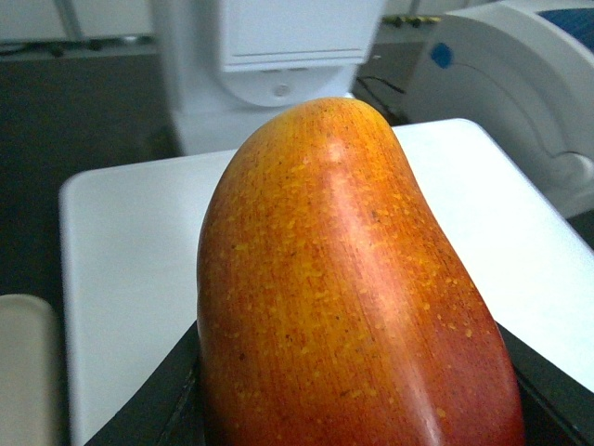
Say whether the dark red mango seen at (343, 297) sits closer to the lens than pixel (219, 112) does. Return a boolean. true
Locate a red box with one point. not in view
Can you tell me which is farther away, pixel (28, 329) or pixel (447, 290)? pixel (28, 329)
